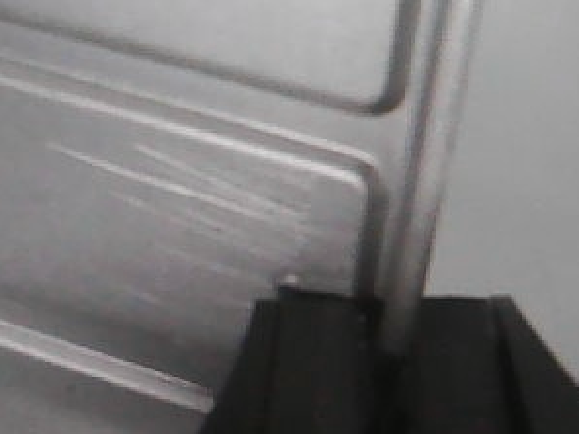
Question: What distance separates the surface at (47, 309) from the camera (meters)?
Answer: Roughly 0.146m.

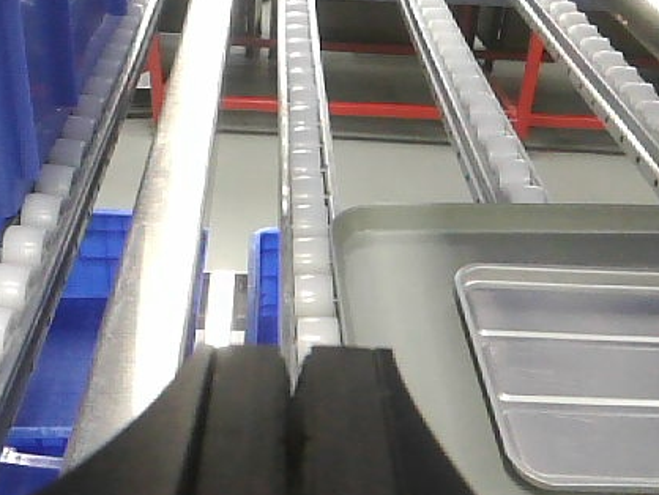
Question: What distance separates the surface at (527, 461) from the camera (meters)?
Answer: Roughly 0.346m.

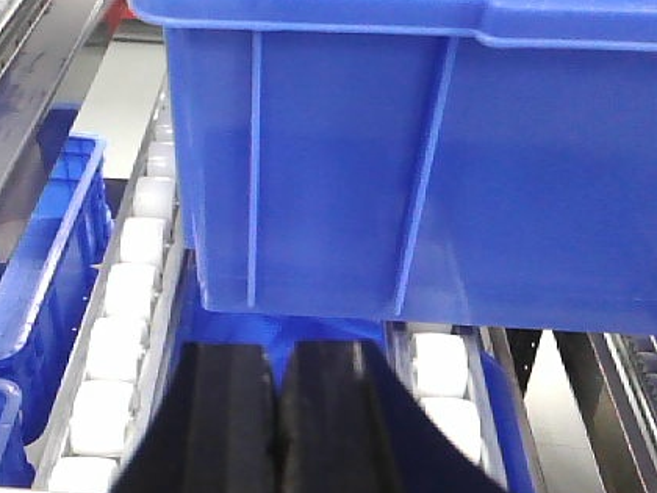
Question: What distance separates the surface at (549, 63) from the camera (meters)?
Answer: Roughly 0.267m.

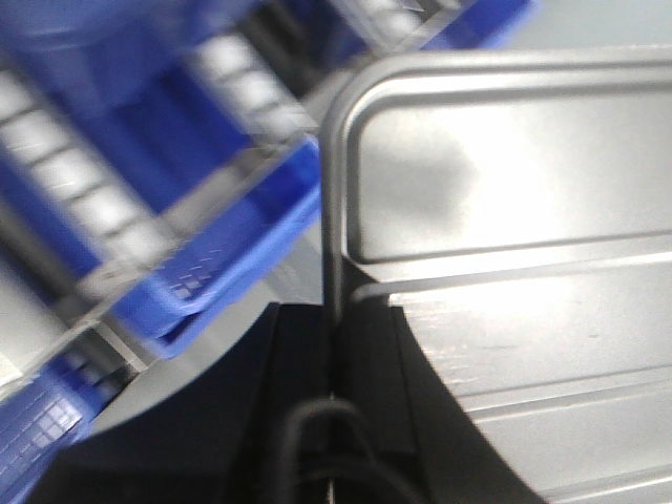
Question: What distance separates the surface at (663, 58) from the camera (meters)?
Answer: Roughly 0.128m.

